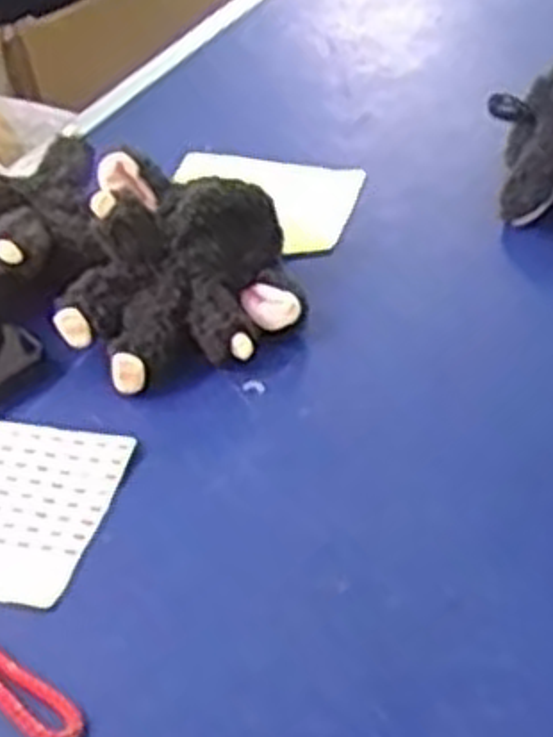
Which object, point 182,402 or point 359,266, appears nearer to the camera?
point 182,402

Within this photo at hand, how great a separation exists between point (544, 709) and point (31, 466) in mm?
272

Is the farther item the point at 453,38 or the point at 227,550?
the point at 453,38

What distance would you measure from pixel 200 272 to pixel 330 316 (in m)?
0.075

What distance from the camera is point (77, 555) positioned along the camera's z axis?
1.789ft

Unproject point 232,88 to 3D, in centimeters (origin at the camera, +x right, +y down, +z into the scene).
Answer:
(-3.0, -19.5, 82.7)

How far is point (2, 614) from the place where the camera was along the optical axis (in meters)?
0.520

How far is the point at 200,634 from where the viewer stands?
0.501m

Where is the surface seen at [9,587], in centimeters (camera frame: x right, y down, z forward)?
(-11.8, 9.8, 53.4)

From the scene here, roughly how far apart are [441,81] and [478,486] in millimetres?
387

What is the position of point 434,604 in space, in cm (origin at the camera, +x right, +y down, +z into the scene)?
(6.8, 10.1, 50.1)

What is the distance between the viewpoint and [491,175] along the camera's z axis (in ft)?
2.387

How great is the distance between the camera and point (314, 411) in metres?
0.592

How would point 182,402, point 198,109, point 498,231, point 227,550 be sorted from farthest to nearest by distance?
point 198,109 > point 498,231 > point 182,402 > point 227,550

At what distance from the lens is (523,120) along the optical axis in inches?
27.44

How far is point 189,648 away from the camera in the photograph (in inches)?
19.59

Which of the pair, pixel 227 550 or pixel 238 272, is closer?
pixel 227 550

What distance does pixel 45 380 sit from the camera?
0.626 metres

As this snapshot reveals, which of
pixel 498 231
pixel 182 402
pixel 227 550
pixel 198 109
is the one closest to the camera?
pixel 227 550

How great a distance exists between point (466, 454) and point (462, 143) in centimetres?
27.7

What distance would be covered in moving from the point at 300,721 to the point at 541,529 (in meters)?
0.140

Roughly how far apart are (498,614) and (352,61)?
0.487 meters

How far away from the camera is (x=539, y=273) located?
2.158 ft
